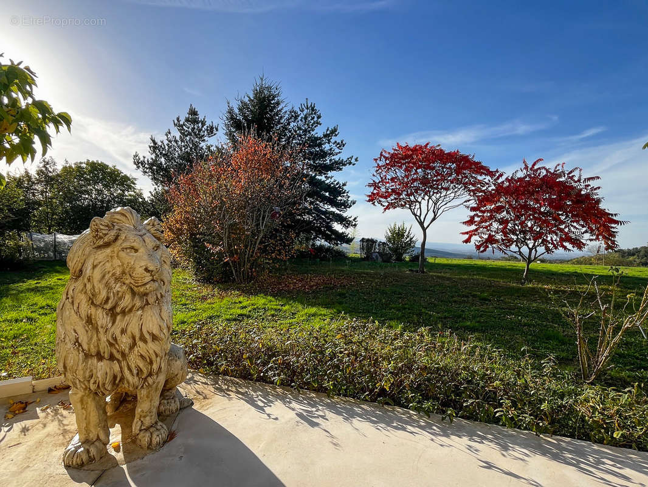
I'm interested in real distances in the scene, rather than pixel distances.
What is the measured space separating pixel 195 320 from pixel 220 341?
7.04 feet

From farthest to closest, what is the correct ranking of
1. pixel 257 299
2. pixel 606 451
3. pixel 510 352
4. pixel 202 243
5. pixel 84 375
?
pixel 202 243 > pixel 257 299 > pixel 510 352 > pixel 606 451 > pixel 84 375

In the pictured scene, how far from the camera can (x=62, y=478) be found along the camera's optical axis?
62.4 inches

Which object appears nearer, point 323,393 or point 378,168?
point 323,393

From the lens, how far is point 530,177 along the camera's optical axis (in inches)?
324

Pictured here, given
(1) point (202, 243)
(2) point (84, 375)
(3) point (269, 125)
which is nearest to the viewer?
(2) point (84, 375)

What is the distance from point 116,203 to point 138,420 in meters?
20.6

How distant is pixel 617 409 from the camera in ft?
7.31

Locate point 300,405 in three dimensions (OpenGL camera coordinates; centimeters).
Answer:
(-19, -132, -246)

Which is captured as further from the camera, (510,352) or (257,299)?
(257,299)

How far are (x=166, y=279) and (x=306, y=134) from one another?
510 inches

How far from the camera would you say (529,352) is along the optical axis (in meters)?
4.00

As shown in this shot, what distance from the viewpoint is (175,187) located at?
10.8 m

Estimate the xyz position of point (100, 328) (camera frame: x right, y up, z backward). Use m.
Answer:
(-1.17, -0.44, -1.58)

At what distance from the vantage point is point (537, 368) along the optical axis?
11.4 ft

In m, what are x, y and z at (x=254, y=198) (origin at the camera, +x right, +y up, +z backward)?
(-1.89, 1.23, -8.21)

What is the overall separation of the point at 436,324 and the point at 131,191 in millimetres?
21605

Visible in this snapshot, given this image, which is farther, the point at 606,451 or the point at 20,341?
the point at 20,341

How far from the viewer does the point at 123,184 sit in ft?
64.8

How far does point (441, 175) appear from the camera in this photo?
10281 millimetres

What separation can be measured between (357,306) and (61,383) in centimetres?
448

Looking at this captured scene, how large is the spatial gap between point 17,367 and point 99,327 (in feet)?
8.20

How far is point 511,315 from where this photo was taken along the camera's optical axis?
5.53 metres
